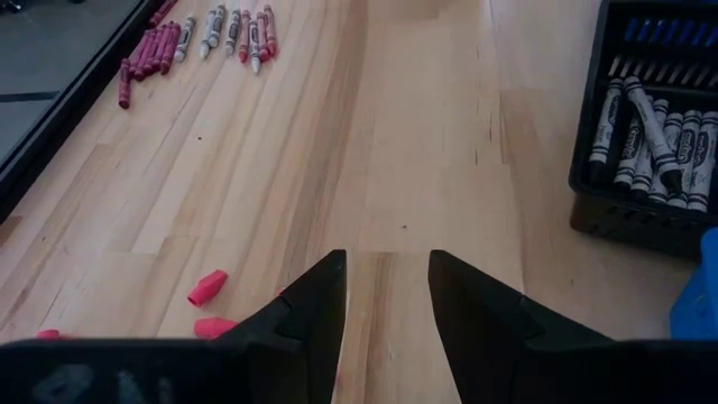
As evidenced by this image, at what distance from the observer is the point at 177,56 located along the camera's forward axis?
0.376m

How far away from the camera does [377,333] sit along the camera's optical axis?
19.1cm

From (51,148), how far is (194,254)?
8.17 inches

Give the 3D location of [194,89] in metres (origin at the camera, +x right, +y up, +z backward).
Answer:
(-0.159, 0.111, -0.345)

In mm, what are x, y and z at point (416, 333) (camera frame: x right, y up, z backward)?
(29, -67, -188)

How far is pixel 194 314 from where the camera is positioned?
215mm

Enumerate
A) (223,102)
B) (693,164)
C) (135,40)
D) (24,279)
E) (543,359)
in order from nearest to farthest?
1. (543,359)
2. (693,164)
3. (24,279)
4. (223,102)
5. (135,40)

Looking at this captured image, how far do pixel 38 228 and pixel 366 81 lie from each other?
28.4 cm

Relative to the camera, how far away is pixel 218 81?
1.133 ft

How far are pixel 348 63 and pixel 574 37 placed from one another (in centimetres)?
18.8

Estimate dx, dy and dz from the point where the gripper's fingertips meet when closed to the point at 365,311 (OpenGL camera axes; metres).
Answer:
(-0.008, -0.039, -0.089)

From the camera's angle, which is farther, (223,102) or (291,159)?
(223,102)

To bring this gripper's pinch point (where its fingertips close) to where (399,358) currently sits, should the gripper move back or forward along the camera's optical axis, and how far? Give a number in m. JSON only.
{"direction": "forward", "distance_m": 0.073}

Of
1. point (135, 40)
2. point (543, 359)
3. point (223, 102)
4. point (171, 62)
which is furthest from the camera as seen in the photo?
point (135, 40)

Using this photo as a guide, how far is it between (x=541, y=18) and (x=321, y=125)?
8.41 inches

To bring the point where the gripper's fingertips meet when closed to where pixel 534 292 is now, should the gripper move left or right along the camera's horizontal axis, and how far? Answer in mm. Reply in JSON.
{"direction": "right", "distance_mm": 80}

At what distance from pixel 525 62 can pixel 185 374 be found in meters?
0.318

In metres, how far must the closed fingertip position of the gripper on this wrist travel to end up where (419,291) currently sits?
0.097

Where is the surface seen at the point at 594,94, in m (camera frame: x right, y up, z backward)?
(0.120, 0.057, -0.186)

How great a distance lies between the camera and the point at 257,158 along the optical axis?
0.278 meters

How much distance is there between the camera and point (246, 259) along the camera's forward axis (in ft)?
0.757

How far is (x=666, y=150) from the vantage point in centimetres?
19.8

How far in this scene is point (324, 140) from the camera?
27.6 cm

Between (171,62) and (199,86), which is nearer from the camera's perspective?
(199,86)

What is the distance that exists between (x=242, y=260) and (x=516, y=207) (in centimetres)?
17.2

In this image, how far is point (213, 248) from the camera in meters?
0.239

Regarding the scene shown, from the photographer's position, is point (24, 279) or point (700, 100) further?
point (24, 279)
